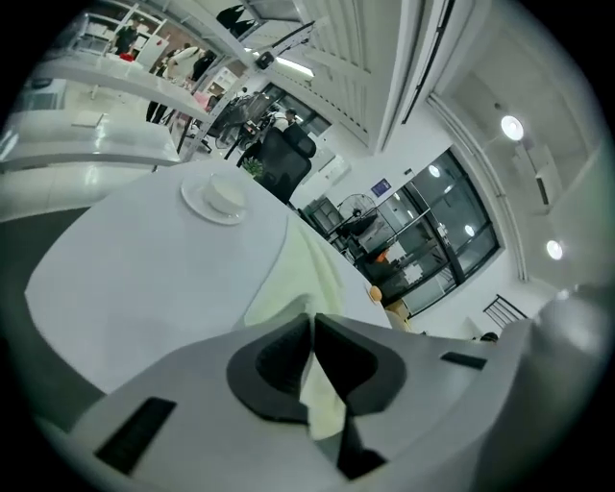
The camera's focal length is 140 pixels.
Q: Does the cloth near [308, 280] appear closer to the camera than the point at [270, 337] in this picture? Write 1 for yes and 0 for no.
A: 0
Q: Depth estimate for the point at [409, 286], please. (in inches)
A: Approximately 141.7in.
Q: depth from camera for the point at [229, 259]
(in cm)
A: Approximately 22.7cm.
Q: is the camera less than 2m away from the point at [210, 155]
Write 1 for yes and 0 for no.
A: 0
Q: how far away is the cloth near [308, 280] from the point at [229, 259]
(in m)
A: Approximately 0.222m.
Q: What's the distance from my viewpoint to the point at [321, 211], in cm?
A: Approximately 361.6cm.
